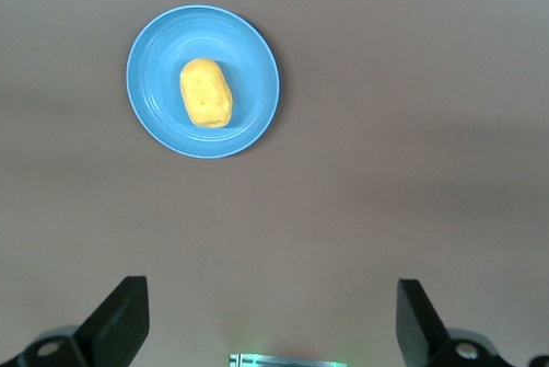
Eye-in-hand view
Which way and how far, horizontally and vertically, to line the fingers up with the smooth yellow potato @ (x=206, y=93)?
You'd go 107 mm left and 68 mm up.
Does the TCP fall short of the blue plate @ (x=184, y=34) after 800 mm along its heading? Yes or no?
no
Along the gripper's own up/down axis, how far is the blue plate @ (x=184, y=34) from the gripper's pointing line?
143 mm up in the tool frame.
